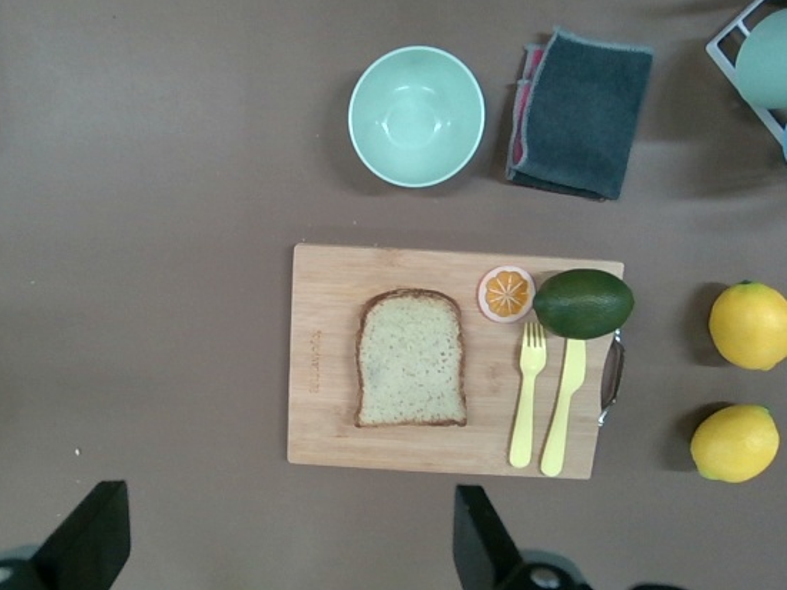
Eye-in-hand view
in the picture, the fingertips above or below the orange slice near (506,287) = below
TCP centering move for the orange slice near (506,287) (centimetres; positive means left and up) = -18.6, 2.4
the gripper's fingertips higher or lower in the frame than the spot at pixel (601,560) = higher
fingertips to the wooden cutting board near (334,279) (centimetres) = 40.4
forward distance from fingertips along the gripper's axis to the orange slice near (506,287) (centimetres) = 38.9
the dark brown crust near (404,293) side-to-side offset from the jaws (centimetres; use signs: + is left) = -8.5
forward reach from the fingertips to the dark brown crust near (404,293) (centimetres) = 38.9
